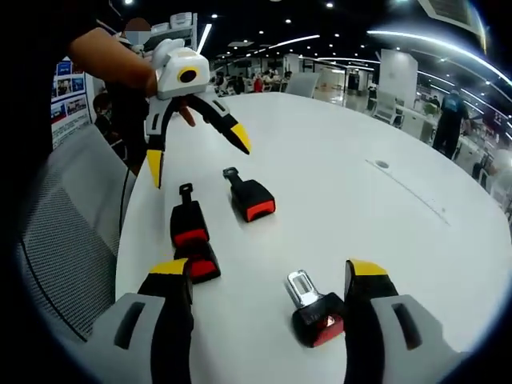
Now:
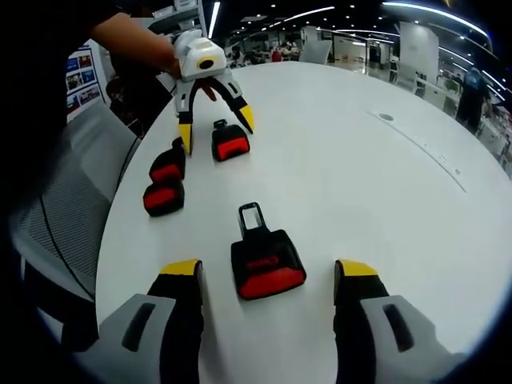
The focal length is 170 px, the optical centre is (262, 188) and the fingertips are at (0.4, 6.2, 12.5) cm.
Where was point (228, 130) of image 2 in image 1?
[247, 186]
